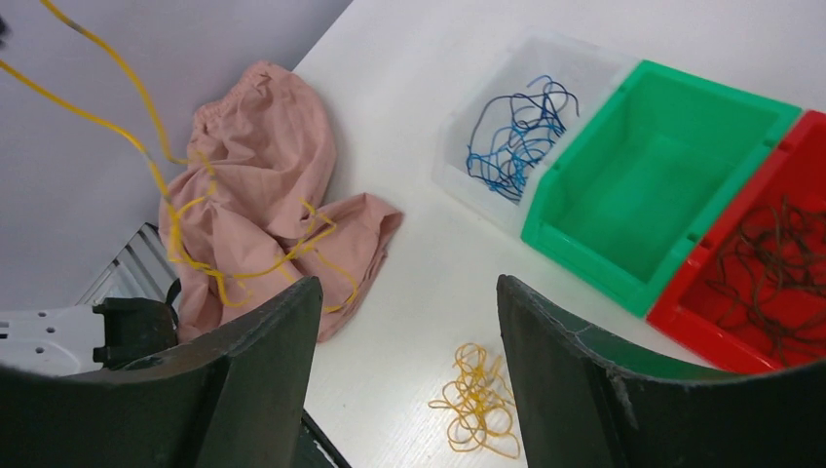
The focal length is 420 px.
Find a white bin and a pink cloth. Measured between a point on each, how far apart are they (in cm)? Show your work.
White bin: pixel (583, 65), depth ~ 40.2 cm
Pink cloth: pixel (262, 136), depth ~ 60.3 cm
Offset across the image ~ 38.0 cm
Depth offset = 60.3 - 40.2 = 20.1 cm
Straight-line distance = sqrt(offset across the image**2 + depth offset**2) = sqrt(38.0**2 + 20.1**2) = 43.0 cm
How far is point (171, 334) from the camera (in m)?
0.413
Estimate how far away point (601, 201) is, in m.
0.400
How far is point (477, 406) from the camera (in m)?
0.372
